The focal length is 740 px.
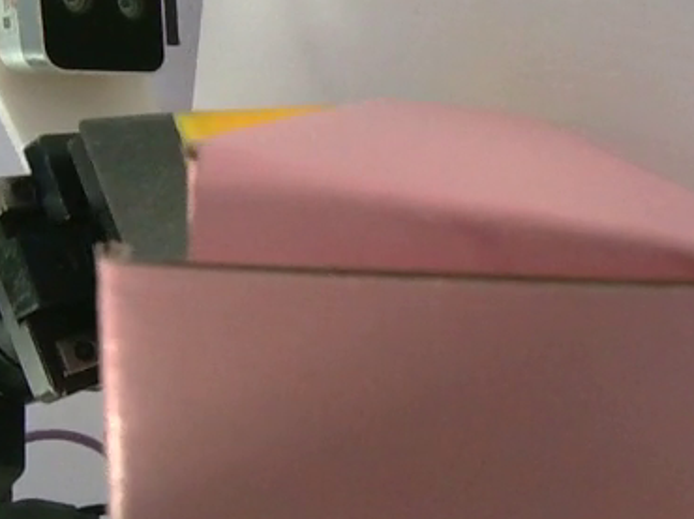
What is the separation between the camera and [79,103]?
236 mm

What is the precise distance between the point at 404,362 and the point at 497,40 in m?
0.17

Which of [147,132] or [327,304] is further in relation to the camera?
[147,132]

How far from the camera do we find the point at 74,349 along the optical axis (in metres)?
0.20

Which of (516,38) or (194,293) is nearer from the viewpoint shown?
(194,293)

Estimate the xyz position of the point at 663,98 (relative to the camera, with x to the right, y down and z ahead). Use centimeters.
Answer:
(6.6, -3.4, 14.5)

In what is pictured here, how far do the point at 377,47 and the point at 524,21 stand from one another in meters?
0.10

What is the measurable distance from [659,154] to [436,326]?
119 mm

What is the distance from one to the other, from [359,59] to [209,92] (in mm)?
303

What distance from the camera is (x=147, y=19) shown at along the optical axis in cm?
24.0

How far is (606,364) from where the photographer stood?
46mm

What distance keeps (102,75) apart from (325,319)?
8.42 inches

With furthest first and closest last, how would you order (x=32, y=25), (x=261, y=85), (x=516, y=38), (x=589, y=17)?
1. (x=261, y=85)
2. (x=32, y=25)
3. (x=516, y=38)
4. (x=589, y=17)

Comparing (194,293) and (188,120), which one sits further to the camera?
(188,120)

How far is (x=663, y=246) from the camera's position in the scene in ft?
0.15

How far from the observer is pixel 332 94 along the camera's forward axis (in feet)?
1.07

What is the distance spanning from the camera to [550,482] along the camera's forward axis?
4.8cm

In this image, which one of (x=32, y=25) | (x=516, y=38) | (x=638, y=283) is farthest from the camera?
(x=32, y=25)

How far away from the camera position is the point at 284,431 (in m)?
0.05

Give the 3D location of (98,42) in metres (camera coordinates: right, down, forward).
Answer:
(-0.074, -0.065, 0.229)

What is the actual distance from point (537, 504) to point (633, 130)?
4.89 inches

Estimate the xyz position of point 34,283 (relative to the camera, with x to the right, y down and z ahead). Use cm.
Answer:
(-7.8, 0.6, 19.6)

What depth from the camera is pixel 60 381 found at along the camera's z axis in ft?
0.66
